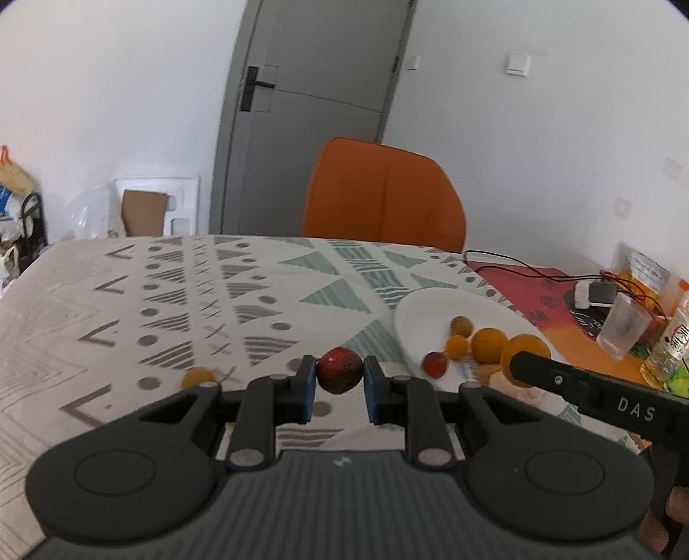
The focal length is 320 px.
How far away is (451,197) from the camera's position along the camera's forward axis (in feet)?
2.741

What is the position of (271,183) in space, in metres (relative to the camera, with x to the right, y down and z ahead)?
(-0.374, -0.542, 1.575)

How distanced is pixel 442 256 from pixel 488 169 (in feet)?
2.310

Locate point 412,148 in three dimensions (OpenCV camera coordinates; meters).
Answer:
(0.339, -0.685, 1.442)

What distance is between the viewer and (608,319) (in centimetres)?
42.8

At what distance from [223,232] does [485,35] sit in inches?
62.62

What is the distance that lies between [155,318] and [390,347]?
0.755 ft

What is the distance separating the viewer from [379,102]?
1548 mm

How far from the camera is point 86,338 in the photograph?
0.216 meters

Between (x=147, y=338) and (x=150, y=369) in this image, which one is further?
(x=147, y=338)

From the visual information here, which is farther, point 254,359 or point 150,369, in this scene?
point 254,359

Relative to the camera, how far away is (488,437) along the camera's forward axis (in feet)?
0.211

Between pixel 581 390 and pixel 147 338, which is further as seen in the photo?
pixel 147 338

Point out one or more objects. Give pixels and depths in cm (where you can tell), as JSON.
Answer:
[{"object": "small red fruit", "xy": [434, 364], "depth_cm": 27.7}, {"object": "dark red fruit", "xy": [339, 369], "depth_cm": 13.4}, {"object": "orange chair", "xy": [383, 194], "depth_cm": 81.3}, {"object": "white plate", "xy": [424, 310], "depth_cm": 34.3}, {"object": "clear plastic cup", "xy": [622, 328]}]

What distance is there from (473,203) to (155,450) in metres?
1.260

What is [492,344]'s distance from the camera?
0.978ft

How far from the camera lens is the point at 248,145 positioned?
4.672ft

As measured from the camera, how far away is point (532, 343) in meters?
0.186
